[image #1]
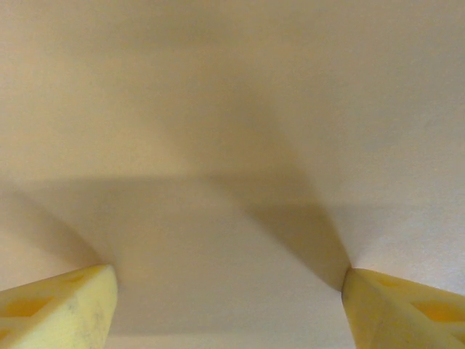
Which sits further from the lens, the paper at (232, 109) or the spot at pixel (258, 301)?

spot at pixel (258, 301)

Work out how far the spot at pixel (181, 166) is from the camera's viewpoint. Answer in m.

0.078

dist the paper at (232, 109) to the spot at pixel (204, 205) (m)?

0.029

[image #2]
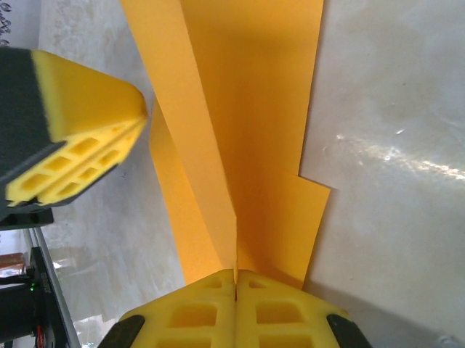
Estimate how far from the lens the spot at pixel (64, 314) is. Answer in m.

0.306

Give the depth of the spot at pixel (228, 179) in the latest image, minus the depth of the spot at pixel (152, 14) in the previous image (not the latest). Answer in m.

0.044

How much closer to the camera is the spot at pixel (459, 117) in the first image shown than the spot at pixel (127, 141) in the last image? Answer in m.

0.061

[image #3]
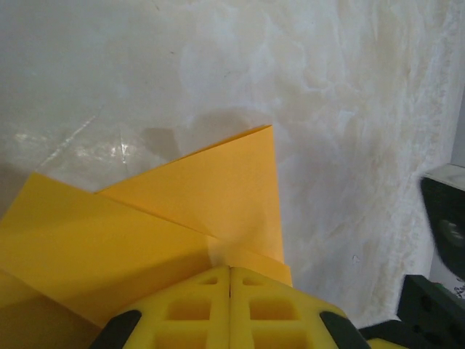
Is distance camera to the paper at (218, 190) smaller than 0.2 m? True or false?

true

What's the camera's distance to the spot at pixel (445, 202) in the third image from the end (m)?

0.080

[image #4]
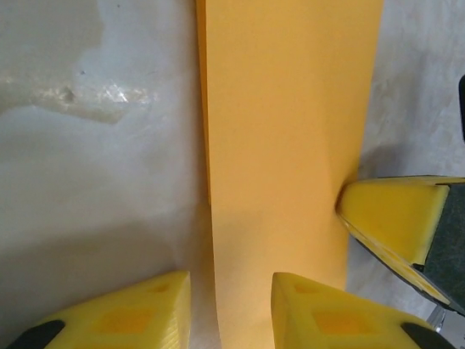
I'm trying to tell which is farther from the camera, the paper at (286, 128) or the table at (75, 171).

paper

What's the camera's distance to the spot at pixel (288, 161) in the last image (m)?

0.116

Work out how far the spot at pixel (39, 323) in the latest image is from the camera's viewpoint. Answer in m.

0.064

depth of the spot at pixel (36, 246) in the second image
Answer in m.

0.443

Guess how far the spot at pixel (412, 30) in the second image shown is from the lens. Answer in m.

0.063

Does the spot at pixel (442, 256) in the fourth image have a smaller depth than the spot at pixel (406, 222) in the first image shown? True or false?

false

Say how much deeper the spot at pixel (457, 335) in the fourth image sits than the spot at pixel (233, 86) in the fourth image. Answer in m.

0.498

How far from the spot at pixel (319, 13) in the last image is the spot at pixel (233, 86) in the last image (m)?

0.045

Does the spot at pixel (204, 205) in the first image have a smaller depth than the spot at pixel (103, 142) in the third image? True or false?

false

